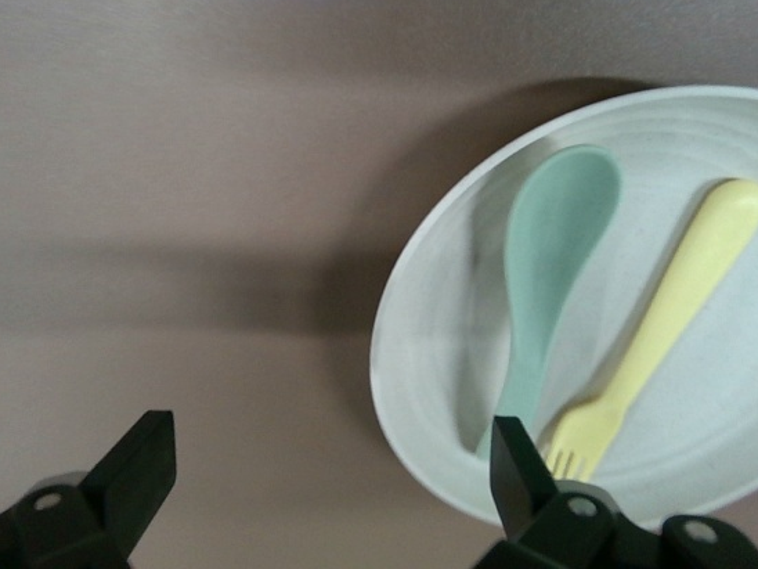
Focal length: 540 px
The lateral shift required before the jaws line up with the plate @ (715, 424) is 17.2cm right.
Along the gripper's own axes, the spoon @ (565, 202) is offset from the fingertips by 7.8cm right, 7.4cm up and 2.7cm forward.
Relative to the jaws, the side-to-side position of the fork @ (725, 223) is 14.5cm right.
From the hand camera's perspective, the fork @ (725, 223) is offset from the gripper centerline by 6.6cm up.
Ignoring sideways offset, the fork @ (725, 223) is ahead of the fingertips along the tool axis by 4.2cm.
